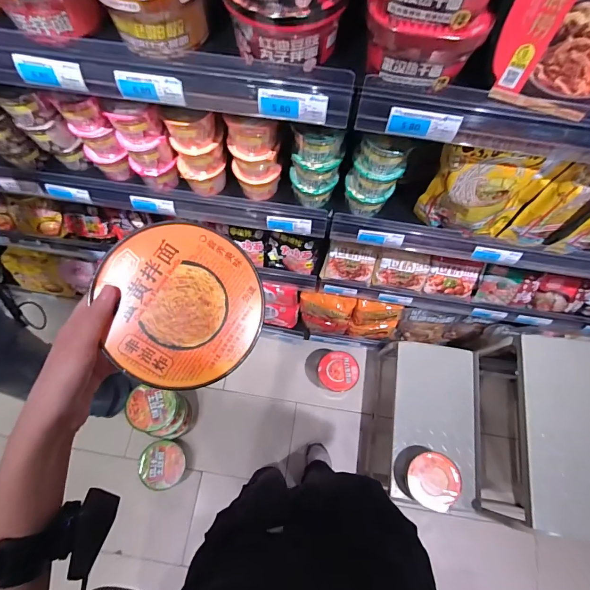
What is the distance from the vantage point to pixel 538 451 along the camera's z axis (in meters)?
0.888

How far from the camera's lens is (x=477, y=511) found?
1017 millimetres

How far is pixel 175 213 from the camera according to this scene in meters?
0.825

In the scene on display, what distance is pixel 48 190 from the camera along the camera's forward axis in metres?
0.837

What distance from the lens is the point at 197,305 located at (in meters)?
0.322

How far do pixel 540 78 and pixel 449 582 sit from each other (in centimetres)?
152.4

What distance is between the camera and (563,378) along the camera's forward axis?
98.1 cm

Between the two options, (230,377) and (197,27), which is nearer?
(197,27)

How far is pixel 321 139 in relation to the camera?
61.2 cm

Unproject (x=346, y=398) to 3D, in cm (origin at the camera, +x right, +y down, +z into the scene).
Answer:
(20.8, 42.8, 144.4)

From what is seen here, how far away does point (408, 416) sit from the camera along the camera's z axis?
114.3 centimetres

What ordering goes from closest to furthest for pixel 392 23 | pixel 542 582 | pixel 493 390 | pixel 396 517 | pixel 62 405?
1. pixel 62 405
2. pixel 392 23
3. pixel 396 517
4. pixel 542 582
5. pixel 493 390

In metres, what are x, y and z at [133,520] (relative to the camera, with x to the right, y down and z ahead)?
(-0.591, 0.826, 1.251)

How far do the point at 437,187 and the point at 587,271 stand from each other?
0.490m

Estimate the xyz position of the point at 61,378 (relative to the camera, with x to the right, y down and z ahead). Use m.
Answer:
(-0.186, 0.067, 0.280)

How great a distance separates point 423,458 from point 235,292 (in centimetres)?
91.8

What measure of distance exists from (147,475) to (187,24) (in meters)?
1.299

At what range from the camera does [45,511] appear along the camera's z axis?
0.920 ft

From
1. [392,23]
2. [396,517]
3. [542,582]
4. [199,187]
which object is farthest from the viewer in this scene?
[542,582]

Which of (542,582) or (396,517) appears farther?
(542,582)

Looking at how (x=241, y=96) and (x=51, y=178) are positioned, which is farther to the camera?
(x=51, y=178)

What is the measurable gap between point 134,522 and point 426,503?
3.352ft

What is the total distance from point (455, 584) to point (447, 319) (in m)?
0.951
